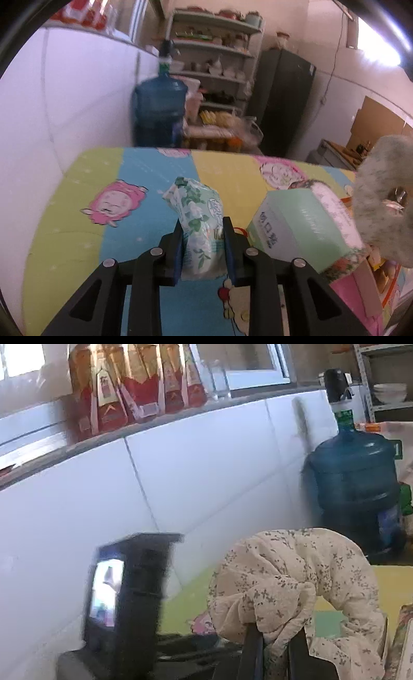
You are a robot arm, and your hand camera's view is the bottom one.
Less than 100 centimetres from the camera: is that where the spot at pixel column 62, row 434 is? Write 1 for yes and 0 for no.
1

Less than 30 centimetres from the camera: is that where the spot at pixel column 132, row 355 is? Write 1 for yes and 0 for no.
0

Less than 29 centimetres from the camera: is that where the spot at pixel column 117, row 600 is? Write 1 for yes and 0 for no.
1

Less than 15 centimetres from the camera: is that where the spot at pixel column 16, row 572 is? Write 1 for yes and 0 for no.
0

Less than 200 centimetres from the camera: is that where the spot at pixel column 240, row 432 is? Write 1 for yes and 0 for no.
1

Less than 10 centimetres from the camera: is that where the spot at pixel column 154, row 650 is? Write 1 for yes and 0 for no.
0

